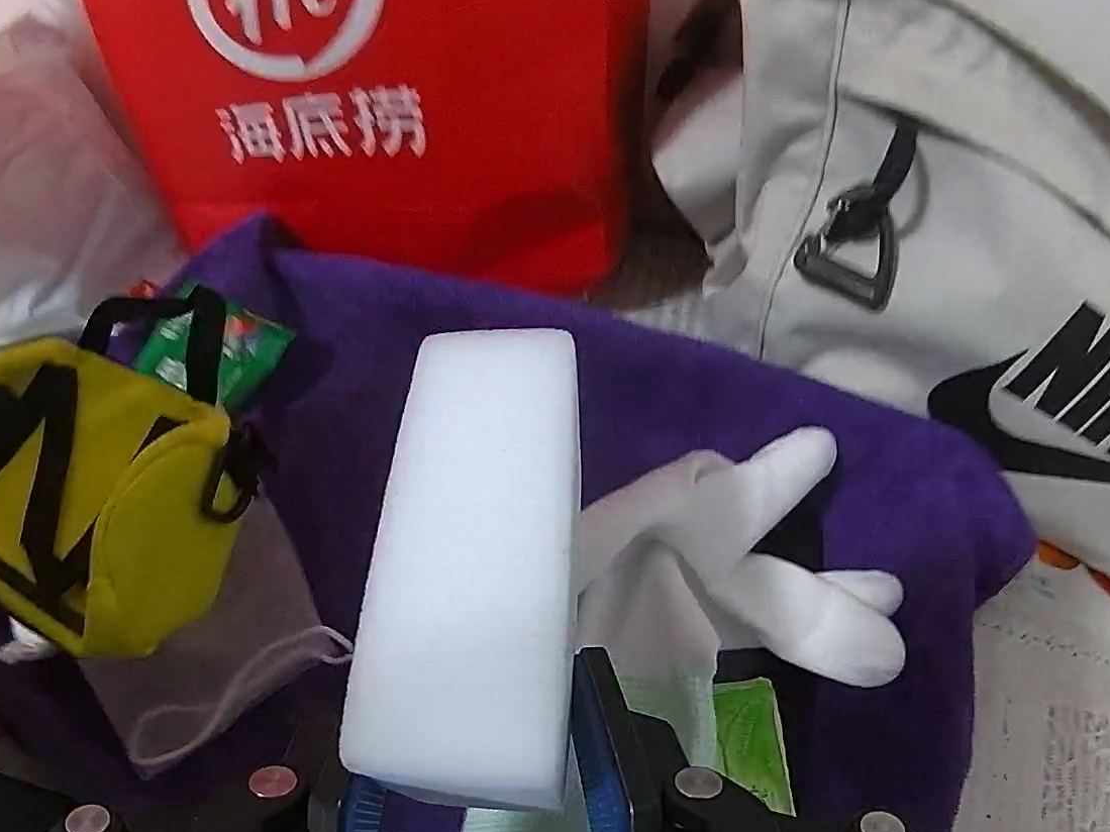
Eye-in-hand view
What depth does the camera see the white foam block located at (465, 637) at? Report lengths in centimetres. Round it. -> 8 cm
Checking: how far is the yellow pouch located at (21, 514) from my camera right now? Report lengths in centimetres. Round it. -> 13 cm
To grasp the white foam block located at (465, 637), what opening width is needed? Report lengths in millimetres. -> 30 mm
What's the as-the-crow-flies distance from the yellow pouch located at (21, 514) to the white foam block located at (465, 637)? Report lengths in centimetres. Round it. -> 13 cm
